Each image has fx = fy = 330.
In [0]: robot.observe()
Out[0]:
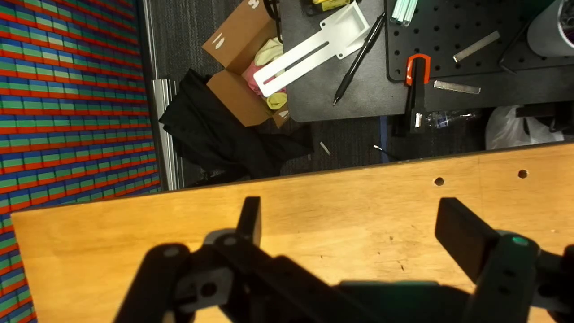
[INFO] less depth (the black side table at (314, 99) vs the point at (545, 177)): point at (545, 177)
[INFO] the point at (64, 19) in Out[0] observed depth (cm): 92.9
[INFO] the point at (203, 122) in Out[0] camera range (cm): 131.7
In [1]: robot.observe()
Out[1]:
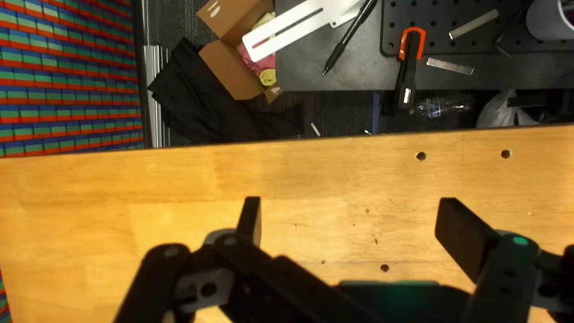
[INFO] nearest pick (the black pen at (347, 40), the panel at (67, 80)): black pen
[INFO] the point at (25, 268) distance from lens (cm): 46.9
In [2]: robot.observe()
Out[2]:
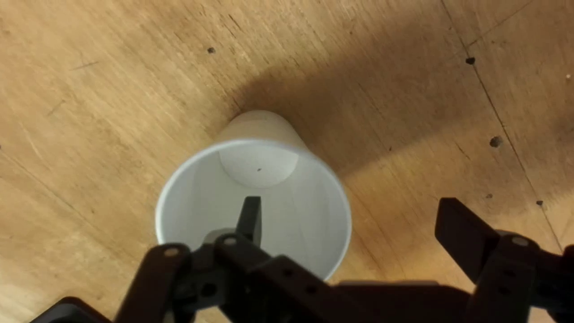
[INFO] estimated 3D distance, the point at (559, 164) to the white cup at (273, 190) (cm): 23.3
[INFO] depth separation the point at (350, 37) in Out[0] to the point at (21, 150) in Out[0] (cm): 31.2
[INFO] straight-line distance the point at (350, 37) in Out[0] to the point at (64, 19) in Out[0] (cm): 88.7
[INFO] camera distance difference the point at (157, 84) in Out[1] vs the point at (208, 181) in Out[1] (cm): 91.9
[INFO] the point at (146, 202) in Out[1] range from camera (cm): 41.2
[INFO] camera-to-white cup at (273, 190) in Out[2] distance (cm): 24.9
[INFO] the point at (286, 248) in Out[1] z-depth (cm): 38.3
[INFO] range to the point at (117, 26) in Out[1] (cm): 116.3
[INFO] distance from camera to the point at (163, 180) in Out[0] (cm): 137.1
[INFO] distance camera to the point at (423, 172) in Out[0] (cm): 35.2
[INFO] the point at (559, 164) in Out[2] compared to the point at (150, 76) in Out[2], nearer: point at (150, 76) in Out[2]
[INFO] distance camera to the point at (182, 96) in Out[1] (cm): 130.0
